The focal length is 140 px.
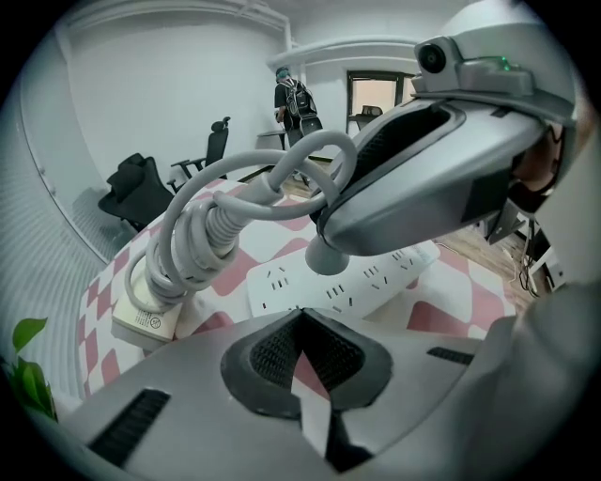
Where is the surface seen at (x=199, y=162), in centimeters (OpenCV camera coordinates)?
(-97.1, -75.0, 109.9)

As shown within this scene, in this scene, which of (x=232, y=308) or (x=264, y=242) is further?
(x=264, y=242)

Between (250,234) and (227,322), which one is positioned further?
(250,234)

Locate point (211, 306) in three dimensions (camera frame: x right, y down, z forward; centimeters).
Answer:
(-10.4, 8.1, 14.2)

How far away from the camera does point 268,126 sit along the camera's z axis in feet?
7.013

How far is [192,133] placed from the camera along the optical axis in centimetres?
128.8

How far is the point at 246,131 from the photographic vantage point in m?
1.883

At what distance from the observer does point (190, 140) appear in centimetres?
130.3

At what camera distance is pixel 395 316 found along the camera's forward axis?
122 millimetres

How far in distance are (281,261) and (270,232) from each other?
0.205 ft

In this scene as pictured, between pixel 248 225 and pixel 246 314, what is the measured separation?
0.147 m

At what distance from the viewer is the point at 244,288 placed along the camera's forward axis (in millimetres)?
158

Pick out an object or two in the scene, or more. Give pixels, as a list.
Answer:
- thick grey cord (193, 240)
- standing person (293, 94)
- white power strip (349, 287)

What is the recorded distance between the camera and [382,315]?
0.125m

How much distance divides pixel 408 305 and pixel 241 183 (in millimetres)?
444

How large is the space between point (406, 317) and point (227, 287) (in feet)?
0.688

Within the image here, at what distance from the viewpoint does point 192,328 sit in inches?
4.88

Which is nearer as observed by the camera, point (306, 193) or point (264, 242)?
point (264, 242)
